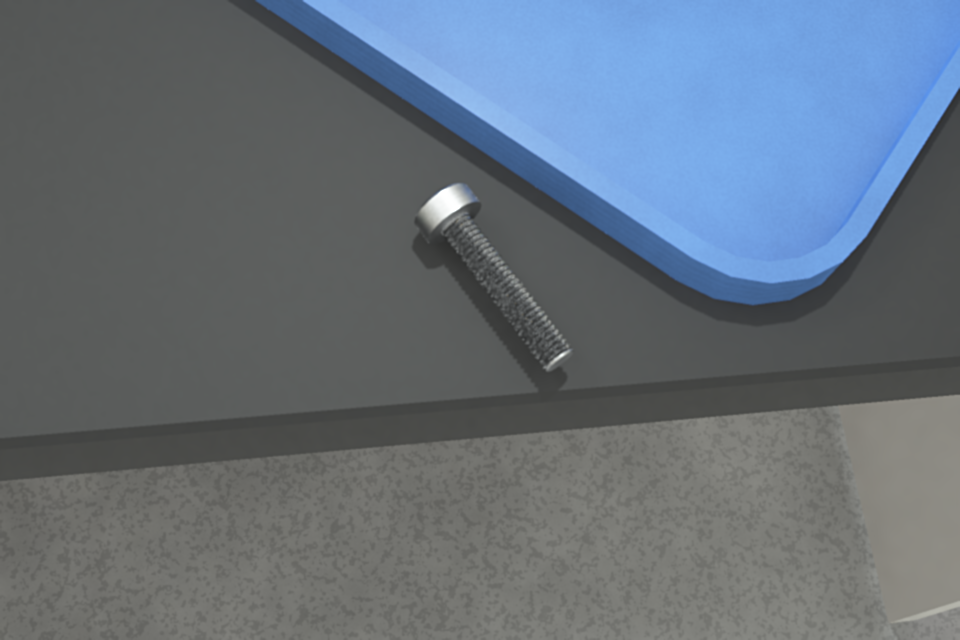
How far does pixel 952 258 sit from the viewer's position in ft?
0.997

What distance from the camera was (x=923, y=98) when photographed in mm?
312

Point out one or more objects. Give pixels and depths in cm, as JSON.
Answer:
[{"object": "bolt", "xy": [489, 269], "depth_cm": 27.8}]

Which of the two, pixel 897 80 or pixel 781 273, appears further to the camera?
pixel 897 80

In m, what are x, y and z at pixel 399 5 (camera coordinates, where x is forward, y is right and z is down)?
(0.309, -0.020, -0.079)

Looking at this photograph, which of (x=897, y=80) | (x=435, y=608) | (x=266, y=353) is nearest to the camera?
(x=266, y=353)

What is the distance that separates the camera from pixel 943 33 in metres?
0.325

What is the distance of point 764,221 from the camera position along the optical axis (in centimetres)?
29.9

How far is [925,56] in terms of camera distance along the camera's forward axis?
1.054 feet

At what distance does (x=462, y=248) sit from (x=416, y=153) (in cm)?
3.2

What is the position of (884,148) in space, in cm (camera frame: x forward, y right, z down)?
(31.0, 10.2, -4.3)

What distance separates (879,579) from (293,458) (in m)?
0.433

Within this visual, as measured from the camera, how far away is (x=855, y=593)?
0.892 meters

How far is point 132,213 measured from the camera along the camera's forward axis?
11.21 inches

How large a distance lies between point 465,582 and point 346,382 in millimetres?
613

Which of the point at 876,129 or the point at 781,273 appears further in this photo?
the point at 876,129

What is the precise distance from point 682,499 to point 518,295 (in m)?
0.656

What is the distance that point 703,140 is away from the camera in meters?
0.305
